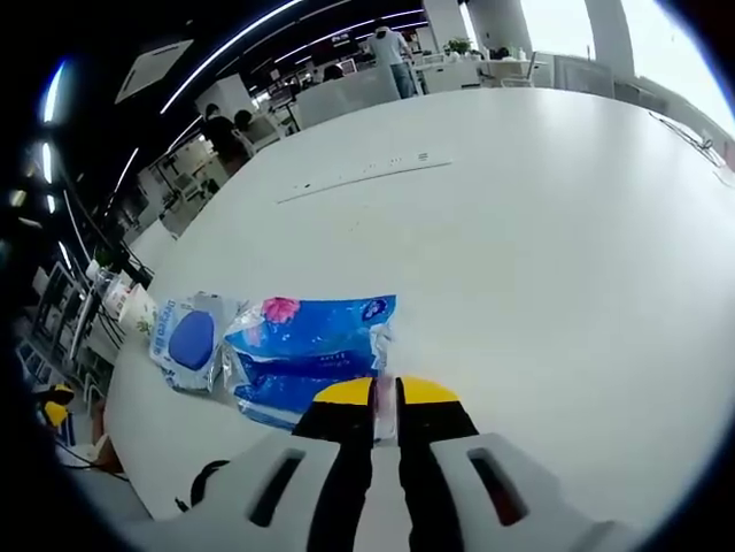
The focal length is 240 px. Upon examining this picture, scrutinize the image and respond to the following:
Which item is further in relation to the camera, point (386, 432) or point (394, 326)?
point (394, 326)

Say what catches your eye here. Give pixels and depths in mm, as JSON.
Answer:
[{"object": "flat packet", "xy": [190, 334], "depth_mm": 222}]

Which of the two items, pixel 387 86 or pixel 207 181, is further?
pixel 207 181

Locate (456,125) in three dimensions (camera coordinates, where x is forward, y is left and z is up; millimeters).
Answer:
(392, -150, 277)

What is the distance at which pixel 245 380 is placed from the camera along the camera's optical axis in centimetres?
16.0

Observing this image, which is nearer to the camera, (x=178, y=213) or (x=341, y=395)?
(x=341, y=395)

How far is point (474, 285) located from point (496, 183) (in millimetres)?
145

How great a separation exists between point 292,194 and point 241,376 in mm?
316

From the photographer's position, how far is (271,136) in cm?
228.5

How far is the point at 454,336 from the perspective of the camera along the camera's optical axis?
0.151 meters

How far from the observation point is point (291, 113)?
2.852 m

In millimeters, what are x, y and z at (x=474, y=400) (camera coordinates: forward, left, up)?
(119, -56, -77)

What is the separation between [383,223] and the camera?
252 mm

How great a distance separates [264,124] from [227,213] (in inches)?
95.62

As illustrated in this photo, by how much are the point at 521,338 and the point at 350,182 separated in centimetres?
30.4

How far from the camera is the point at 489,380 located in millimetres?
124

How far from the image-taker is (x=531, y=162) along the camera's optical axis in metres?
0.250

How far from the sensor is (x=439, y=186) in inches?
10.50
